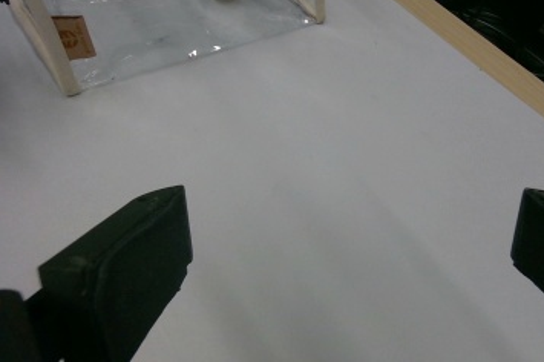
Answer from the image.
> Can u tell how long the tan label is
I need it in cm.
I make the tan label about 3.0 cm.
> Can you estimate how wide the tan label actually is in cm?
About 1.8 cm, judging by the image.
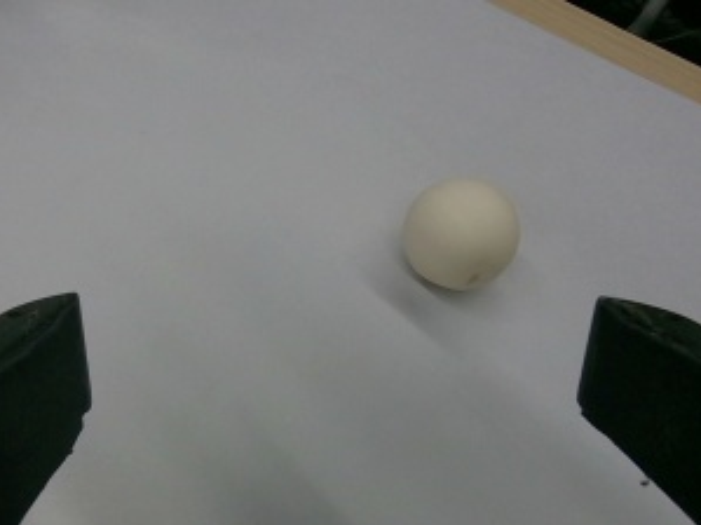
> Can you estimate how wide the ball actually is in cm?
About 3.8 cm, judging by the image.
